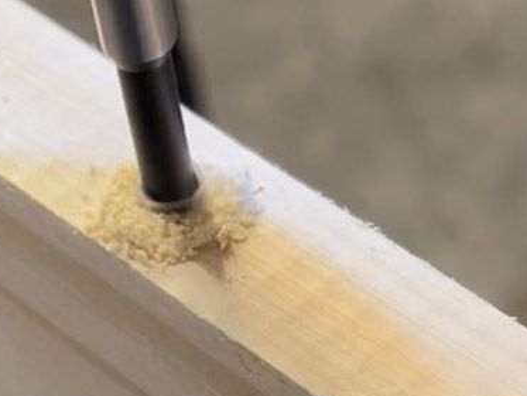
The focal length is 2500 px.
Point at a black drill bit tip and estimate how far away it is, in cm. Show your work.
Pixel: (158, 133)
Opposite edges: (144, 65), (174, 207)
Size in pixels = sqrt((174 - 144)^2 + (207 - 65)^2) = 145 px
Actual size ≈ 1.5 cm
Depth = focal length * actual size / size in pixels = 2500 * 1.5 / 145 = 25.9 cm
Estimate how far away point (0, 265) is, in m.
0.271
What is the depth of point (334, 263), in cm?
25.6
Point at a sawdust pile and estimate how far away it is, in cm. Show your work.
Pixel: (171, 228)
Opposite edges: (84, 224), (255, 218)
Size in pixels = sqrt((255 - 84)^2 + (224 - 218)^2) = 171 px
Actual size ≈ 1.8 cm
Depth = focal length * actual size / size in pixels = 2500 * 1.8 / 171 = 26.3 cm
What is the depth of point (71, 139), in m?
0.267
